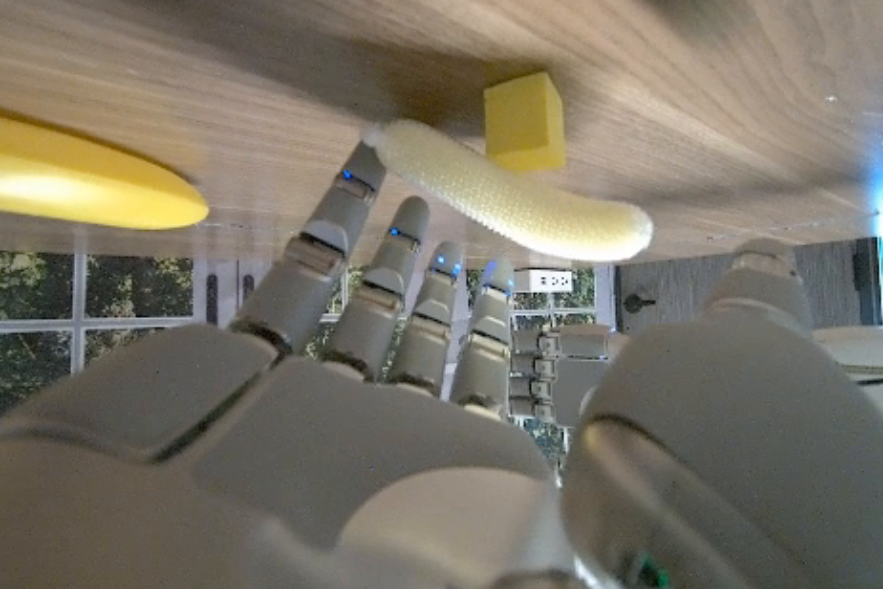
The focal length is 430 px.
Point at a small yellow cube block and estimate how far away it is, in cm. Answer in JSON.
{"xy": [526, 121], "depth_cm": 15.1}
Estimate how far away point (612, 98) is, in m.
0.180
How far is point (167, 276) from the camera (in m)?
0.589
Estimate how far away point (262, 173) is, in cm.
25.7
